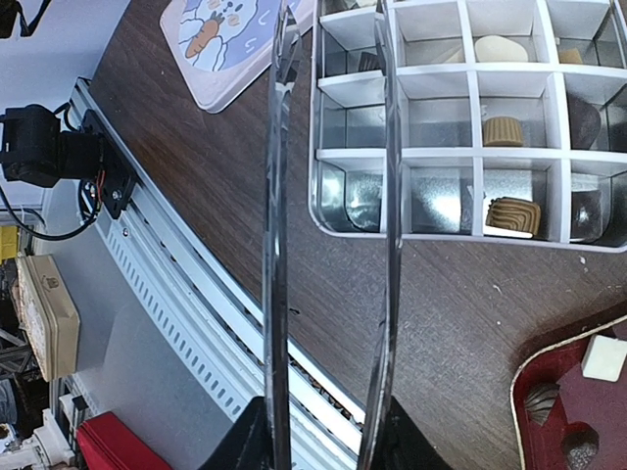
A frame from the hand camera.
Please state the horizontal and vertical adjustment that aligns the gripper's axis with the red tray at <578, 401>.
right by 17.6 centimeters, down by 8.2 centimeters
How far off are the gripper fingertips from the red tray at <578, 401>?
19.7 centimeters
